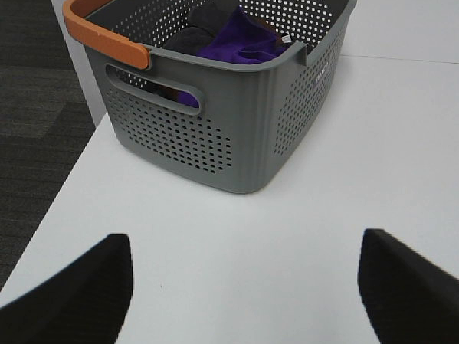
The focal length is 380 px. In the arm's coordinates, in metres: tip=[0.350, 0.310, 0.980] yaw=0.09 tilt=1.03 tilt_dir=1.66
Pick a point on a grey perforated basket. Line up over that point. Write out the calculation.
Grey perforated basket: pixel (230, 137)
Where the gripper would land: below the picture
Error right in the picture ≈ -0.009 m
Error up in the picture ≈ 0.210 m
Picture right, in the arm's axes = (cos(yaw), sin(yaw)) = (cos(0.09), sin(0.09)) = (0.996, 0.090)
Picture up, in the arm's axes = (-sin(yaw), cos(yaw)) = (-0.090, 0.996)
Move = error right × picture right + error up × picture up = -0.009 × (0.996, 0.090) + 0.210 × (-0.090, 0.996) = (-0.028, 0.208) m
Target = tip + move = (0.350, 0.310) + (-0.028, 0.208) = (0.322, 0.518) m
Length of the move = √((-0.028)² + 0.208²) = 0.210 m
Lined up before moving (within 0.02 m)? 0.210 ≥ 0.02, so no
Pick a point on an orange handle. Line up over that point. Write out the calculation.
Orange handle: pixel (107, 42)
Where the gripper would land: below the picture
Error right in the picture ≈ -0.124 m
Error up in the picture ≈ 0.256 m
Picture right, in the arm's axes = (cos(yaw), sin(yaw)) = (cos(0.09), sin(0.09)) = (0.996, 0.090)
Picture up, in the arm's axes = (-sin(yaw), cos(yaw)) = (-0.090, 0.996)
Move = error right × picture right + error up × picture up = -0.124 × (0.996, 0.090) + 0.256 × (-0.090, 0.996) = (-0.147, 0.244) m
Target = tip + move = (0.350, 0.310) + (-0.147, 0.244) = (0.203, 0.554) m
Length of the move = √((-0.147)² + 0.244²) = 0.285 m
Lined up before moving (within 0.02 m)? 0.285 ≥ 0.02, so no
